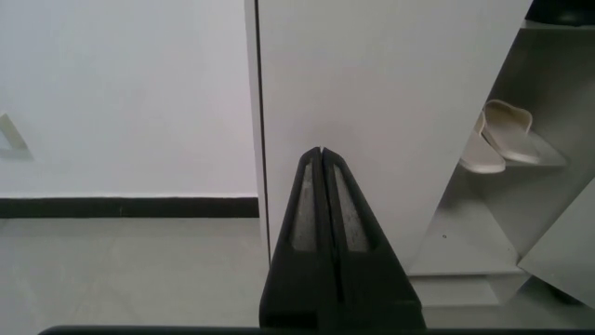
range to the point at [525, 106] (millimeters) = 549
viewer distance to the point at [257, 246] (millimeters) = 723
farther of the point at [490, 158] and the point at [56, 251] = point at [56, 251]
closer one (the point at [256, 124], the point at [380, 180]) = point at [256, 124]
